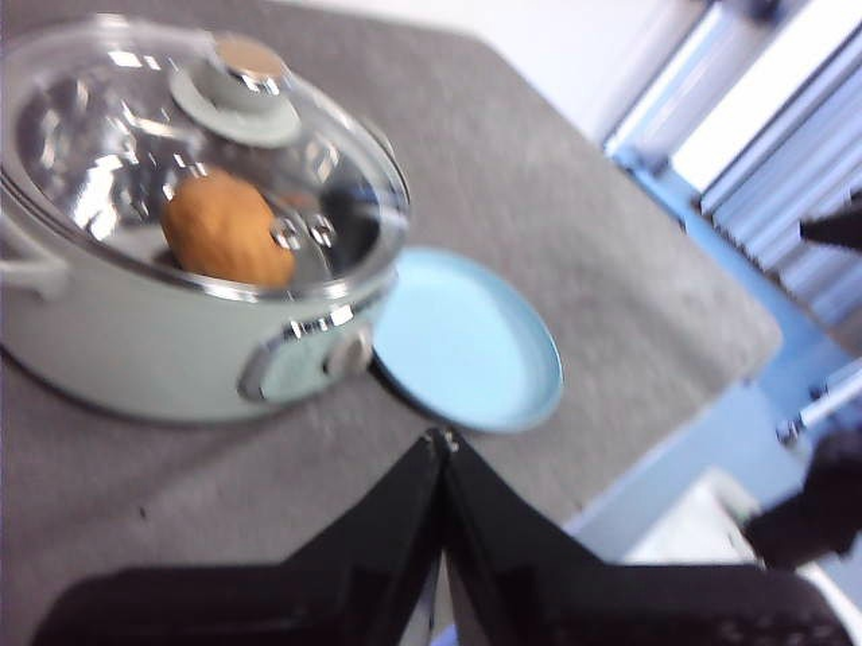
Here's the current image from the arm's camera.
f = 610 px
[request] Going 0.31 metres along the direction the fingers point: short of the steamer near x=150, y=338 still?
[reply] no
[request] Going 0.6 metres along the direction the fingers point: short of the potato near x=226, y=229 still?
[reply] no
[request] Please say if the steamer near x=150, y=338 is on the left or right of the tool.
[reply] left
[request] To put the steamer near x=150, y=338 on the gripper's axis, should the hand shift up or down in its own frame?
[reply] down
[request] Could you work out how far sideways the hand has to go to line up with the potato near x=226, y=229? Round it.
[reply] left: 0.13 metres
